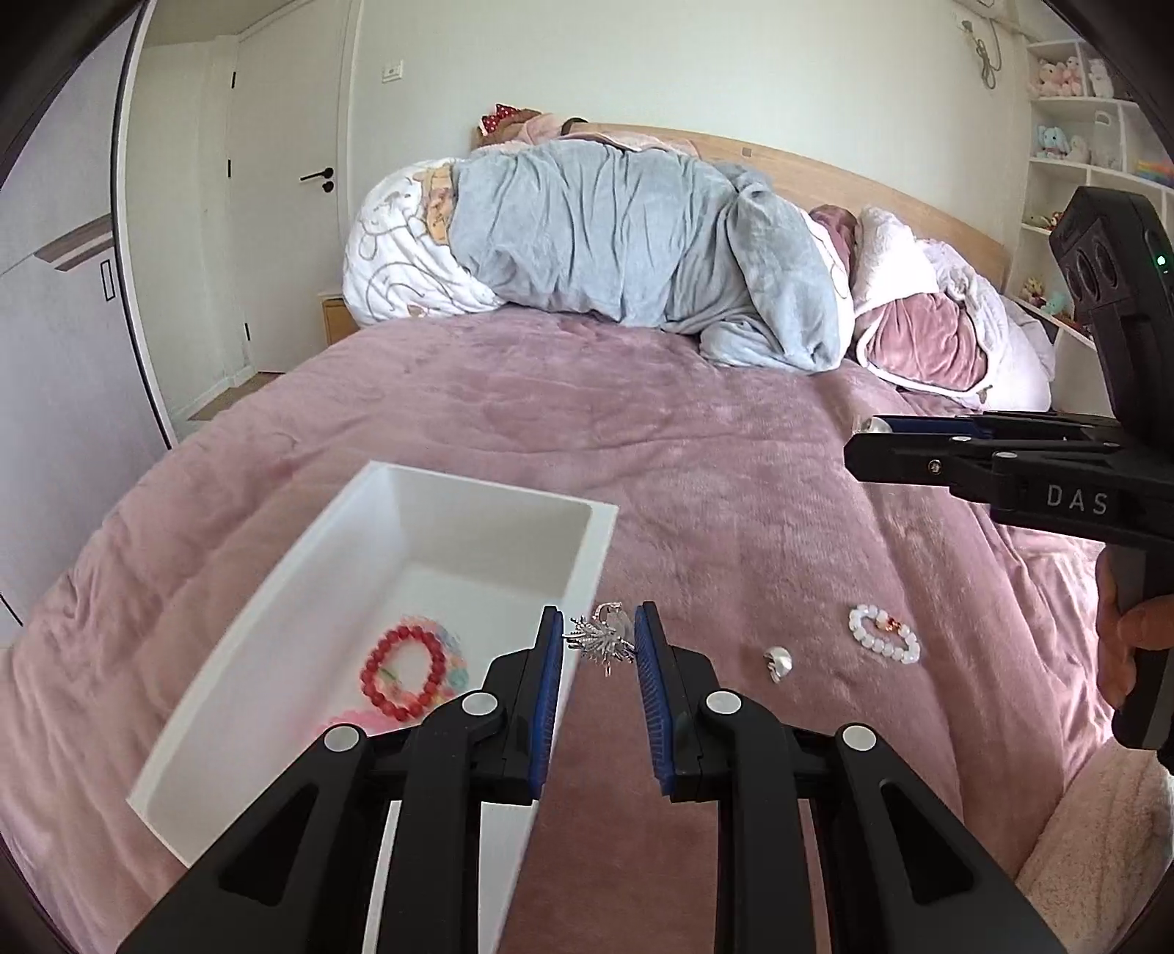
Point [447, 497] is 8.3 cm above the bed.
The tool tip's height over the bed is 16.5 cm.
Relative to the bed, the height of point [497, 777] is 19.9 cm.
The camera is 27.4 cm above the bed.
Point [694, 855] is 0.0 cm above the bed.
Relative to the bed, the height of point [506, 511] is 7.9 cm.
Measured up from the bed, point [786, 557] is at 0.0 cm.
